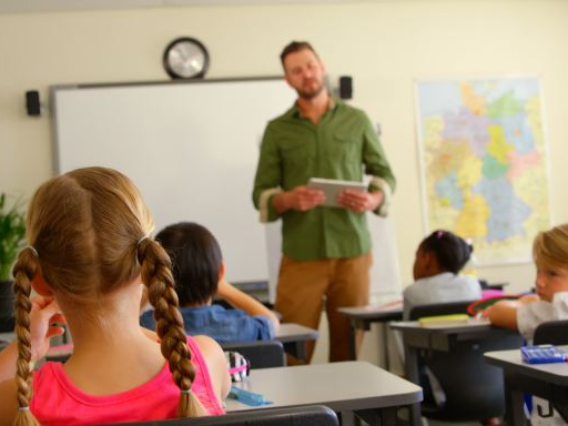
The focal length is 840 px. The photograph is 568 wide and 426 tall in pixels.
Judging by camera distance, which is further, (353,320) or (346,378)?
(353,320)

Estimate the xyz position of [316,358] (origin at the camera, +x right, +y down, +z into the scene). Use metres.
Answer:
(0.24, 1.09, 6.25)

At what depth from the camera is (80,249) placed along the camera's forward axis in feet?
3.98

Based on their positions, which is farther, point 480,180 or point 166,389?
point 480,180

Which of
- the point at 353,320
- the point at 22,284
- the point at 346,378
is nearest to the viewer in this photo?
the point at 22,284

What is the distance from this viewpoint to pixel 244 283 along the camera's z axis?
6.27 metres

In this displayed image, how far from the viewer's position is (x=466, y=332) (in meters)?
2.62

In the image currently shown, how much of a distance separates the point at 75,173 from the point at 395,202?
5423 millimetres

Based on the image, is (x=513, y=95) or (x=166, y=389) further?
(x=513, y=95)

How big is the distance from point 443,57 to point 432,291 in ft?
11.6

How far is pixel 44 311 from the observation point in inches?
59.2

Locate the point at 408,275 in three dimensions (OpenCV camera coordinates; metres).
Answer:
(0.98, 0.49, 6.55)

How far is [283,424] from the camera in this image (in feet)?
3.45

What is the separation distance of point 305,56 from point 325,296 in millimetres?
1218

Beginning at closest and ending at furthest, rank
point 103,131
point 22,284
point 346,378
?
point 22,284 < point 346,378 < point 103,131

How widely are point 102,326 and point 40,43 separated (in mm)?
5501

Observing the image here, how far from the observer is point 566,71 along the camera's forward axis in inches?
268

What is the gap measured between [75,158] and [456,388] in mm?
4068

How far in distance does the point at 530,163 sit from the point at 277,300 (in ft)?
11.3

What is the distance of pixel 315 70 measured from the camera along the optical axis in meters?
4.09

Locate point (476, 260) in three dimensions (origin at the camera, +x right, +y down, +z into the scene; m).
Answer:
(1.52, 0.37, 6.55)

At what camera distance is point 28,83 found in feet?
20.6

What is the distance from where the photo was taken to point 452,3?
6.71 m
